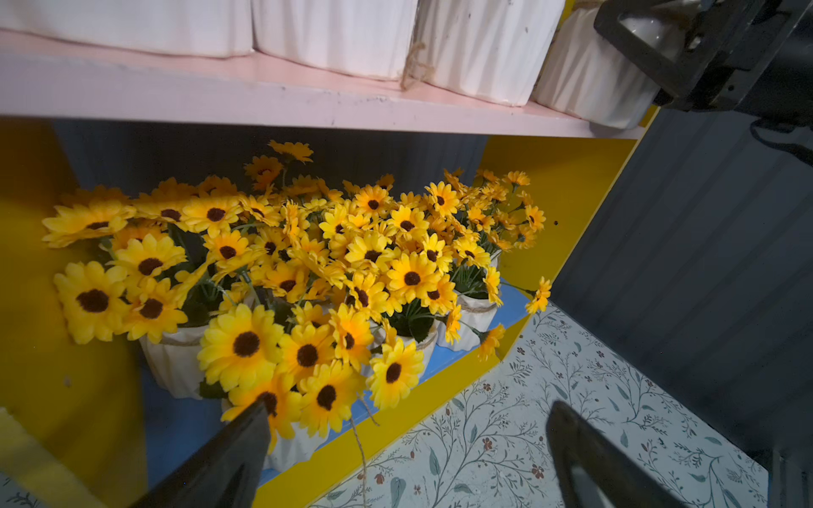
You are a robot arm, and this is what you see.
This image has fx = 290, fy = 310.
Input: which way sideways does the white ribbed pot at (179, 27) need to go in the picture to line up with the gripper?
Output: right
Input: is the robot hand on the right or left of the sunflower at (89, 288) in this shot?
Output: right
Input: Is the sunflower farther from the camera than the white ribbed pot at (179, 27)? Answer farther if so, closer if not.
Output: farther
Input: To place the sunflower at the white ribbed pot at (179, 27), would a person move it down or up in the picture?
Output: up
